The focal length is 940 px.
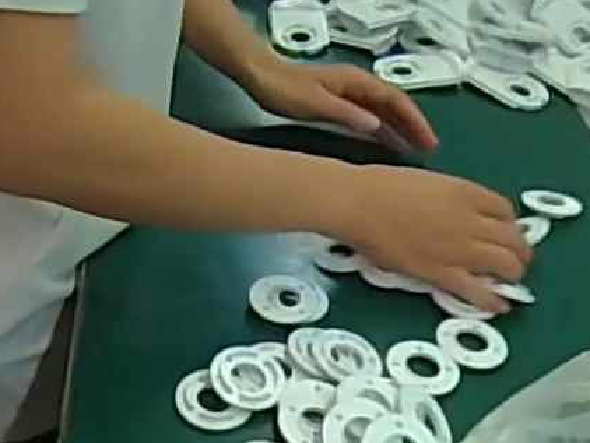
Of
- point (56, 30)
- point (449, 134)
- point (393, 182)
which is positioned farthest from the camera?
point (449, 134)

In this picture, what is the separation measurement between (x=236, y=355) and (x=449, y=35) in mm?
541

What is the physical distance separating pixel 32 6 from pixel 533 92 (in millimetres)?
614

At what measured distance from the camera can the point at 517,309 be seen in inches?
25.81

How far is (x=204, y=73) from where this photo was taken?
2.755 ft

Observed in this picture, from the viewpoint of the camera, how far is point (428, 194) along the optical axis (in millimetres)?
643

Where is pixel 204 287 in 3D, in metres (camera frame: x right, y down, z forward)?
(-0.061, 0.044, 0.636)

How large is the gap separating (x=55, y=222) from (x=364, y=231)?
0.206m

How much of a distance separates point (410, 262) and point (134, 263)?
0.189m

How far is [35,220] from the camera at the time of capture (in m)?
0.605

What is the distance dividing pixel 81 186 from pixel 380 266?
237 millimetres

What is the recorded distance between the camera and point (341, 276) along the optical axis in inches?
26.61

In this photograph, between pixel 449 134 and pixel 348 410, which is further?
pixel 449 134

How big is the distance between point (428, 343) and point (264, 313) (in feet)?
0.355

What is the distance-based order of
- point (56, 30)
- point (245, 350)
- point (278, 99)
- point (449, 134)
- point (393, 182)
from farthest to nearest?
point (449, 134), point (278, 99), point (393, 182), point (245, 350), point (56, 30)

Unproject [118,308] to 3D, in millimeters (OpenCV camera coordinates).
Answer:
(-115, 57, 611)

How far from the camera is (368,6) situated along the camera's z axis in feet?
3.342

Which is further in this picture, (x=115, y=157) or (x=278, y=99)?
(x=278, y=99)

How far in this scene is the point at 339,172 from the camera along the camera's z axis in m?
0.629

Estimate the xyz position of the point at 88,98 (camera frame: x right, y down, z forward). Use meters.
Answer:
(-0.109, -0.065, 0.490)

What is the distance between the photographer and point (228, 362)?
0.567 m

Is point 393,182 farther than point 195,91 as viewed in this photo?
No

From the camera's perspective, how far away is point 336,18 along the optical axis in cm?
100.2
